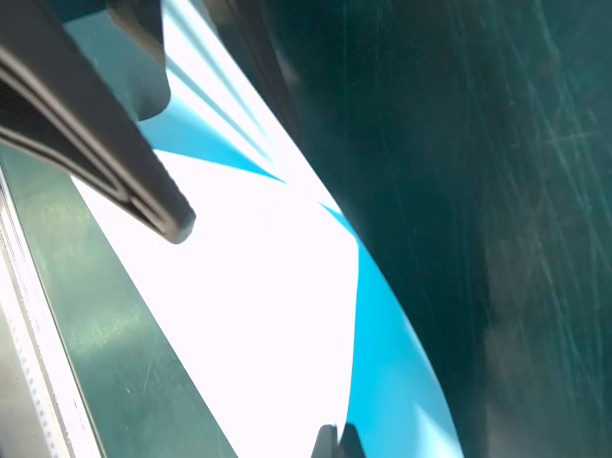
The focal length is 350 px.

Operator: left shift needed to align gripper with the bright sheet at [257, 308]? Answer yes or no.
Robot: Yes.
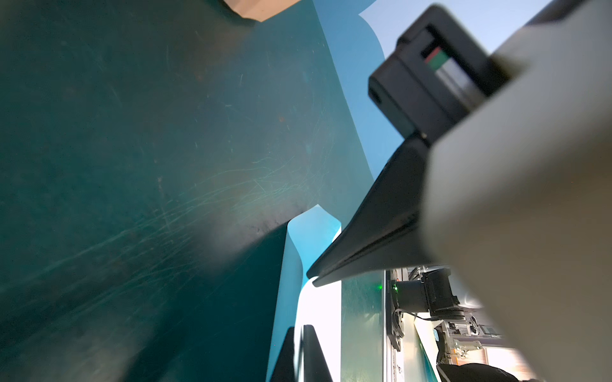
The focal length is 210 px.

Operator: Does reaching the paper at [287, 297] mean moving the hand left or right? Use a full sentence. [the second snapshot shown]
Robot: To line up with the paper at [287, 297], the gripper must shift left.
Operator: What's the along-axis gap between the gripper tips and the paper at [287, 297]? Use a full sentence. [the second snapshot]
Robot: The forward offset of the paper at [287, 297] from the gripper's fingertips along the tool axis is 4.0 cm.
